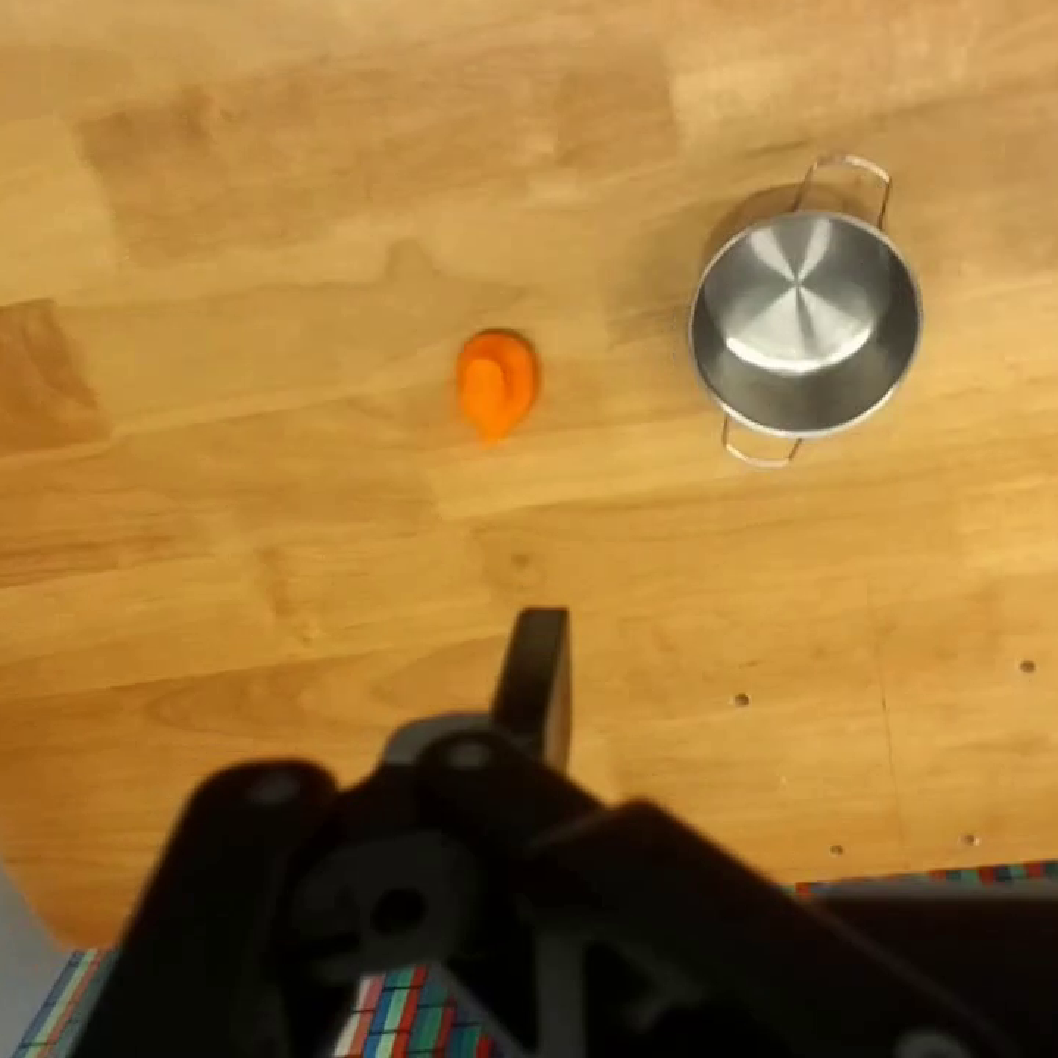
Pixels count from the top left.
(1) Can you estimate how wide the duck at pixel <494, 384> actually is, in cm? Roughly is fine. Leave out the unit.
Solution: 4
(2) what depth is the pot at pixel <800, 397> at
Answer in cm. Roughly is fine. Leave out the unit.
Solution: 49
